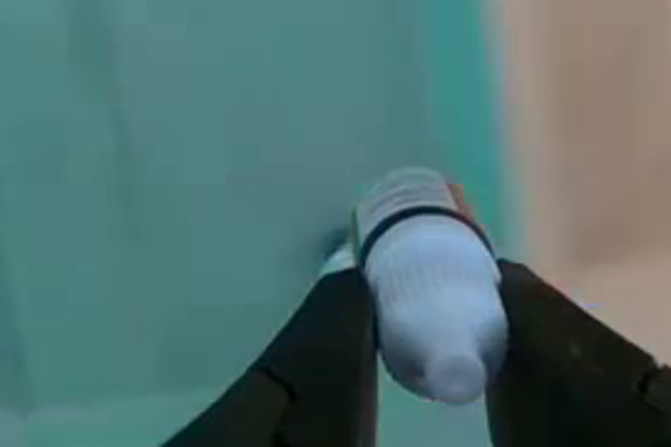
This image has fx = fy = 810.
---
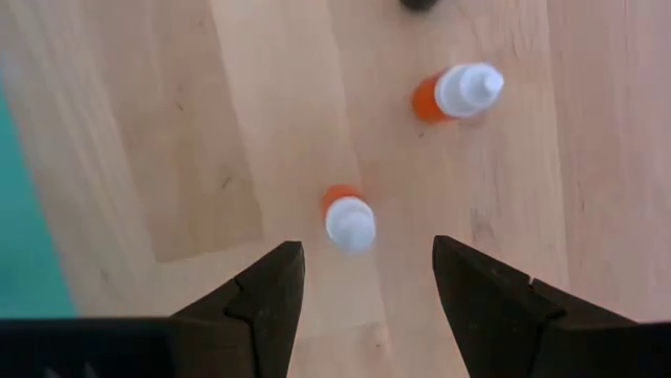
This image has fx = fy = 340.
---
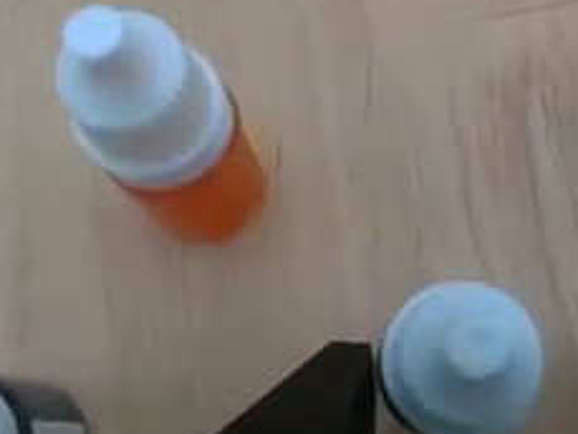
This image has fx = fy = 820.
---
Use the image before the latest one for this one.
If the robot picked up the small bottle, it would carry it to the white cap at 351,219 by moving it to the left in the frame.
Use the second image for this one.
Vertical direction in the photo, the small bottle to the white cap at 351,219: down.
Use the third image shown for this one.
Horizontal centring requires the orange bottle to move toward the right.
